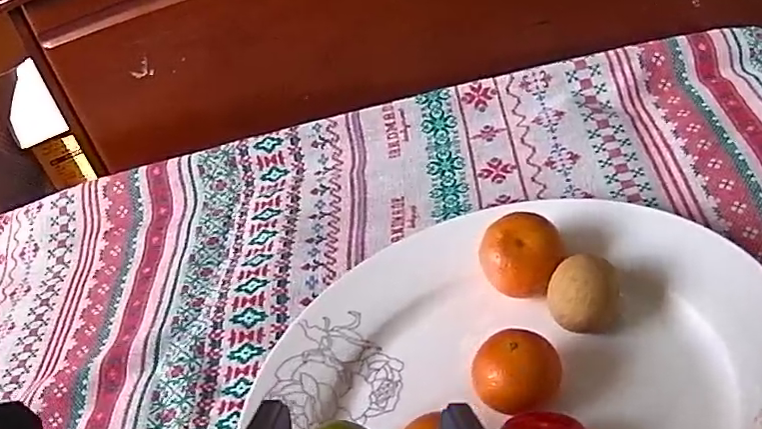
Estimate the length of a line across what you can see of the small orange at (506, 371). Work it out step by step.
Real size ≈ 3.0 cm
Edges: (471, 371), (561, 371)
Apparent size = 561 - 471 = 90 px
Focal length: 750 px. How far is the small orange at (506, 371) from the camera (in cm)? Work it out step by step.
Distance from the camera = focal length * real size / apparent size = 750 * 3.0 / 90 = 25.0 cm
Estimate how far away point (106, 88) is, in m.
0.430
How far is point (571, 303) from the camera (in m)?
0.255
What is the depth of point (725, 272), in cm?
25.1
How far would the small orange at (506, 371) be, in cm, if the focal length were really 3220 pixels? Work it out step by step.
Distance from the camera = focal length * real size / apparent size = 3220 * 3.0 / 90 = 107.3 cm
